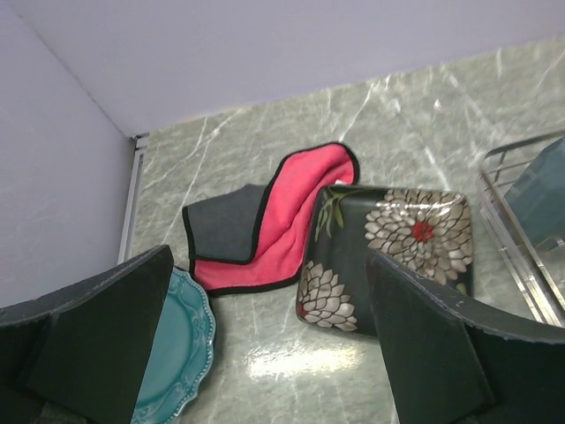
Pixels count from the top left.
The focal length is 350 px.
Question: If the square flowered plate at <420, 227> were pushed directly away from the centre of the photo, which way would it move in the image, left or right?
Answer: right

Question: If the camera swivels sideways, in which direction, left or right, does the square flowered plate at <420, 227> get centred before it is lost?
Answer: right

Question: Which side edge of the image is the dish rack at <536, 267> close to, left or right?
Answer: right

